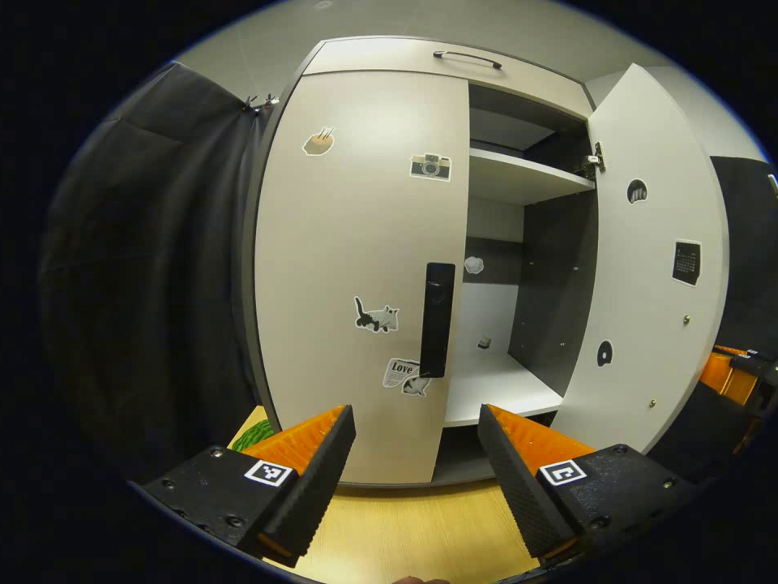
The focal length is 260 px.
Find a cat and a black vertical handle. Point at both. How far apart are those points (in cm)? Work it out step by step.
Cat: pixel (379, 321), depth: about 30.0 cm
Black vertical handle: pixel (440, 270), depth: about 25.9 cm
Offset in the image plane: about 9.2 cm
Depth offset = 30.0 - 25.9 = 4.1 cm
Distance = sqrt(offset in the image plane^2 + depth offset^2) = sqrt(9.2^2 + 4.1^2) = 10.1 cm
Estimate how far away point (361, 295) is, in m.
0.291
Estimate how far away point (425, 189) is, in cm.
27.6
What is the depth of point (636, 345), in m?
0.263
